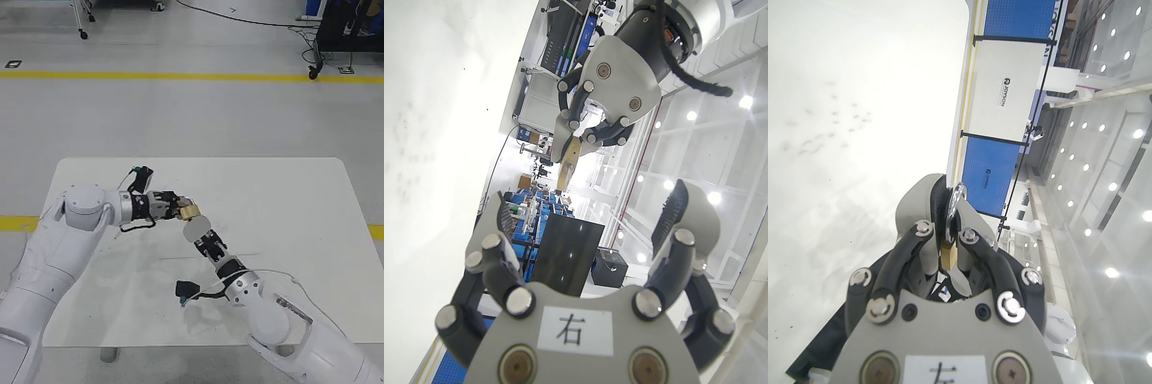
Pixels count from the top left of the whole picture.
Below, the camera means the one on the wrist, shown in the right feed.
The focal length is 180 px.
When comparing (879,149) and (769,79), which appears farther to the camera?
(879,149)

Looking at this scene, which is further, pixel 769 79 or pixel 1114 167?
pixel 1114 167

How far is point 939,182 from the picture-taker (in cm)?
11.4

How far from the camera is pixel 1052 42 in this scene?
252.6 cm

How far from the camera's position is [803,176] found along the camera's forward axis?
0.566 feet

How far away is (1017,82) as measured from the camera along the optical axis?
2853 mm

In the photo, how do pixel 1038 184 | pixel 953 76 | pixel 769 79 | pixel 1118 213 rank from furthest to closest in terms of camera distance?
pixel 1038 184 > pixel 1118 213 > pixel 953 76 > pixel 769 79

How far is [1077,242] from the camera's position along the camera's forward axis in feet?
16.295

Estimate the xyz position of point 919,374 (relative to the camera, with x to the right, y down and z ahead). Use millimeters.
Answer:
(-11, 51, 45)

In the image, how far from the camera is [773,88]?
0.409ft

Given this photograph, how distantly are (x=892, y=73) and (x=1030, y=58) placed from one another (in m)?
3.309

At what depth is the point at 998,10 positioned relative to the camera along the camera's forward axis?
2504 mm

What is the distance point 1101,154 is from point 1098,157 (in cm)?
9.7

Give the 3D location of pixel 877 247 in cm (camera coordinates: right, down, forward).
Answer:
(-18.1, 12.3, 37.1)

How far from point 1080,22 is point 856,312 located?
23.748 ft

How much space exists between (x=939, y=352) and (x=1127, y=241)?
16.599ft

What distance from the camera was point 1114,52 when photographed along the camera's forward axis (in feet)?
12.704
